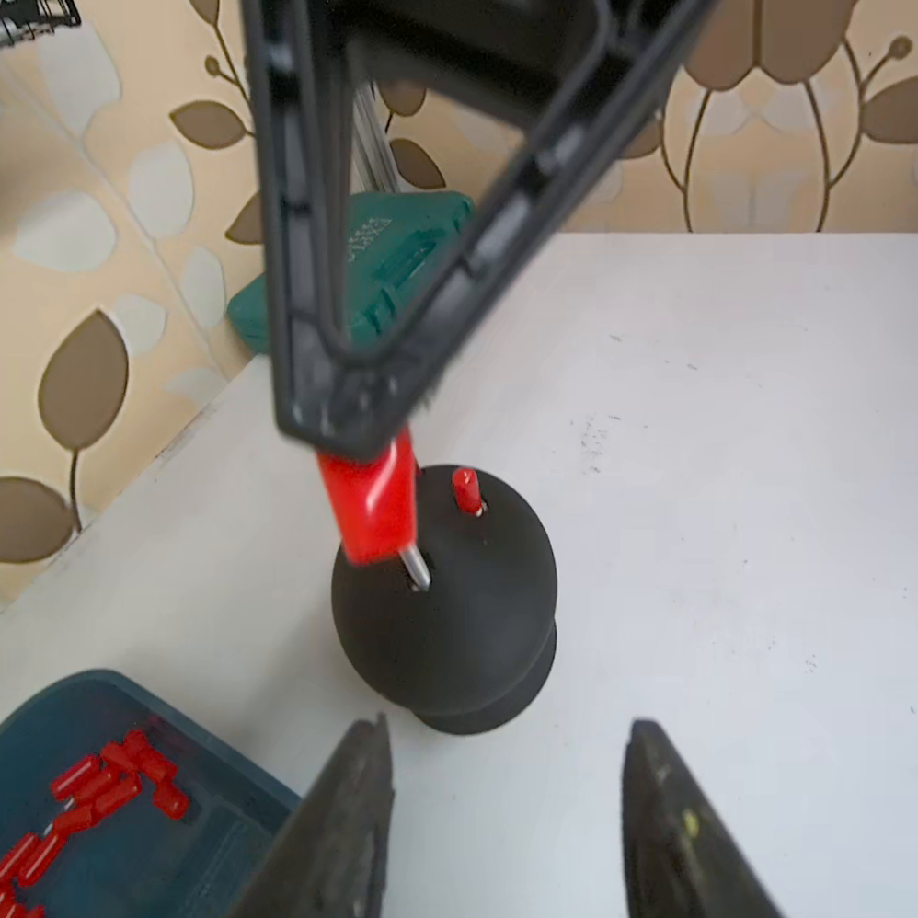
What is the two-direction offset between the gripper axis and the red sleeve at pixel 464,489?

Move 20 mm to the left and 73 mm down.

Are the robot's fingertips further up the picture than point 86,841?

Yes.

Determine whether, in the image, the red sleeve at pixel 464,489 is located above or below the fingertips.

In the image, the red sleeve at pixel 464,489 is above the fingertips.

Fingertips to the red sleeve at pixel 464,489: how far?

The gap is 188 mm.

